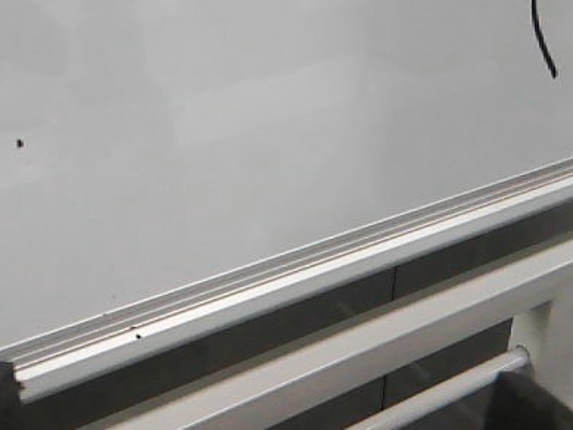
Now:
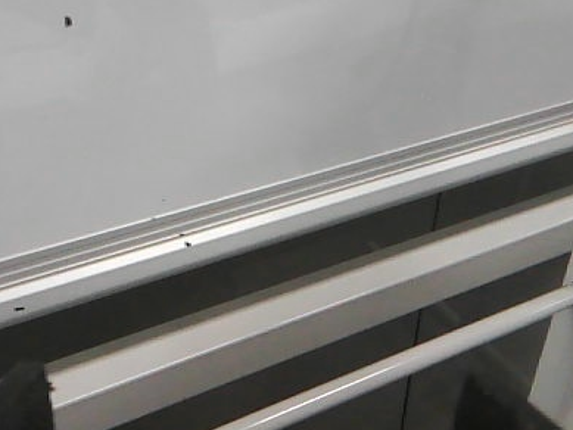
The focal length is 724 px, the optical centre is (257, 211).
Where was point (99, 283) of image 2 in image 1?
[52, 380]
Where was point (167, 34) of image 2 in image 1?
[110, 148]
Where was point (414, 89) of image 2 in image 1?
[346, 180]
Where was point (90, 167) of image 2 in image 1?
[41, 271]
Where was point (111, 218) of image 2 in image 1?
[62, 317]
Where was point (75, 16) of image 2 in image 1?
[23, 139]
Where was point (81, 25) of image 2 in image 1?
[29, 146]
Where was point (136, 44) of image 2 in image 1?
[81, 159]
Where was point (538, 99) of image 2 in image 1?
[464, 182]
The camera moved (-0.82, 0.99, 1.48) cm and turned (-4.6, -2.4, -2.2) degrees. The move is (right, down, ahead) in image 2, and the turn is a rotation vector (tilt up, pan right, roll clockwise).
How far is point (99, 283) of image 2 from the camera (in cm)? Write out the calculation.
Match in image 1: (52, 380)
Lens distortion: small
With the camera's turn undone = (52, 380) rotated by (4.6, 2.4, 2.2) degrees = (82, 311)
Disparity in y = 311 - 283 = 28 px
Pixels from centre = 311 - 211 = 100 px
Depth = (focal length * move down - pixels from centre * move ahead) / disparity = (724 * 0.99 - 100 * 1.48) / 28 = (716.76 - 148) / 28 = 568.76 / 28 = 20.3 cm
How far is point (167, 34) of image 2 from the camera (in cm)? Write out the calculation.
Match in image 1: (110, 148)
Lens distortion: small
With the camera's turn undone = (110, 148) rotated by (4.6, 2.4, 2.2) degrees = (144, 85)
Disparity in y = 85 - 34 = 51 px
Pixels from centre = 85 - 211 = -126 px
Depth = (focal length * move down - pixels from centre * move ahead) / disparity = (724 * 0.99 - (-126) * 1.48) / 51 = (716.76 - (-186.48)) / 51 = 903.24 / 51 = 17.7 cm
